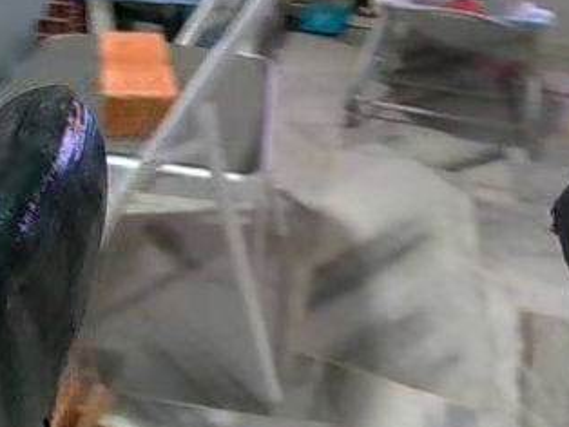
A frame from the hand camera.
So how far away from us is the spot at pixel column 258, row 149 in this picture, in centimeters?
92.1

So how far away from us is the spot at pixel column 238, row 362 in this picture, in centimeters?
112.5

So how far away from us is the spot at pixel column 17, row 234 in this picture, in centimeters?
7.0

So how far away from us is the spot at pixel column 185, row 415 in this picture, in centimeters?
104.4

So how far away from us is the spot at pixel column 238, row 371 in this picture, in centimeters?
111.3

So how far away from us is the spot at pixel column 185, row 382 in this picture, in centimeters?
108.8

